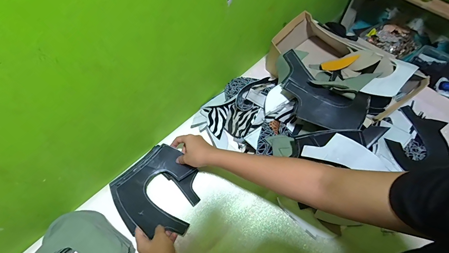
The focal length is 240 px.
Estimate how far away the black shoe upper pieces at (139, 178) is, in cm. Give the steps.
Endpoints: (152, 148), (151, 239)
Actual span ~ 19.8 cm
Span in pixels = sqrt((152 - 151)**2 + (239 - 148)**2) = 91 px
Distance = focal length * actual span / span in pixels = 240 * 19.8 / 91 = 52.2 cm
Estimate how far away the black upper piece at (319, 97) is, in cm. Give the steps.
Endpoints: (282, 56), (367, 109)
Actual span ~ 22.8 cm
Span in pixels = sqrt((367 - 282)**2 + (109 - 56)**2) = 100 px
Distance = focal length * actual span / span in pixels = 240 * 22.8 / 100 = 54.7 cm
